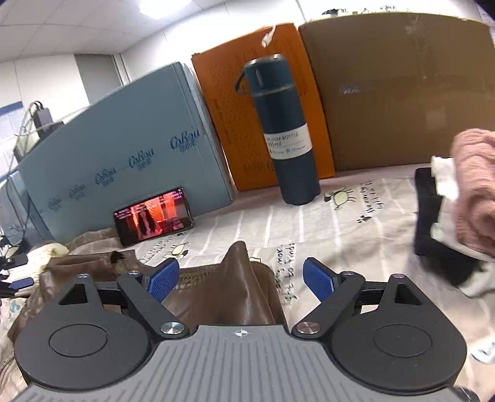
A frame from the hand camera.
**Question:** Between the blue foam board at (118, 155) and the phone at (153, 216), how far is it?
**Answer:** 130 mm

**Question:** What distance separates the dark blue vacuum bottle at (285, 136) from the camera?
**Answer:** 306 mm

**Question:** With the gripper opened to 100 mm, will the phone at (153, 216) fit between the fingers? (yes/no)
**Answer:** yes

**Question:** What's the camera depth reading for the phone at (153, 216)?
**Answer:** 396 mm

